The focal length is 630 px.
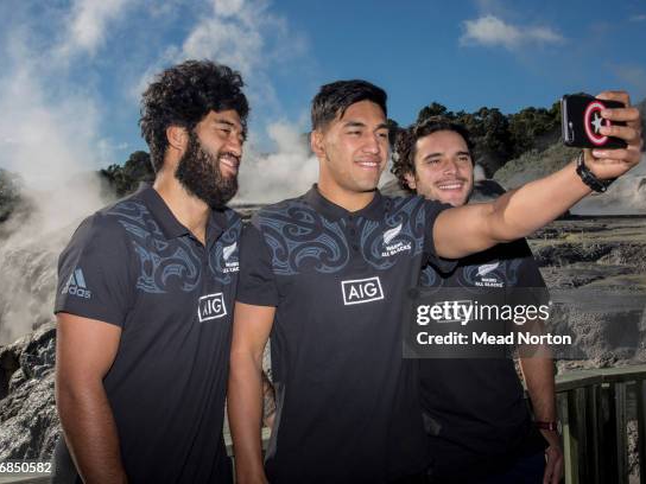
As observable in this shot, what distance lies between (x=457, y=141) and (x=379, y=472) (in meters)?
1.56

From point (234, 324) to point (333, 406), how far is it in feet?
1.37

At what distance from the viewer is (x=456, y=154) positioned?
280 centimetres

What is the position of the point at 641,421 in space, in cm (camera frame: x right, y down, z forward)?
(168, 95, 327)

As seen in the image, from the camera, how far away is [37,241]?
23860 millimetres

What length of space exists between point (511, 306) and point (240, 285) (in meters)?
1.10

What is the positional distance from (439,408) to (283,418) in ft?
1.88

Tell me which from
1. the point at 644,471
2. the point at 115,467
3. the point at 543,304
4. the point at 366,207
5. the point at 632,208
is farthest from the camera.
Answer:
the point at 632,208

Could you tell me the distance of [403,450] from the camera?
6.24 ft

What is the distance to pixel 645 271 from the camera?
29.4 ft

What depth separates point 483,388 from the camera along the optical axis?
2189mm

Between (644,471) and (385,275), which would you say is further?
(644,471)

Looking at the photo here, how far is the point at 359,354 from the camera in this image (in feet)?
6.15

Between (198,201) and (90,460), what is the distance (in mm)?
860

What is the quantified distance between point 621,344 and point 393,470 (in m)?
4.09

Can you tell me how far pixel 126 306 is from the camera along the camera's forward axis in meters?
1.79

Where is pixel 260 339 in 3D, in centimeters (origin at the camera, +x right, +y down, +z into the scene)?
(-20, 31, 202)

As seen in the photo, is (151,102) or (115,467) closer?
(115,467)

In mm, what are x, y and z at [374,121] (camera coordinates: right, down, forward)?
(183, -428, 2227)

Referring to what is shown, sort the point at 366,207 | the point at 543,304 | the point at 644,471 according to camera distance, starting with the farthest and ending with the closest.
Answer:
the point at 644,471 > the point at 543,304 > the point at 366,207

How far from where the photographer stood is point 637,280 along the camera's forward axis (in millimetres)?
8050

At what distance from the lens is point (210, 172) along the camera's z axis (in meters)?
2.12

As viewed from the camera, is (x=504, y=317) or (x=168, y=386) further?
(x=504, y=317)
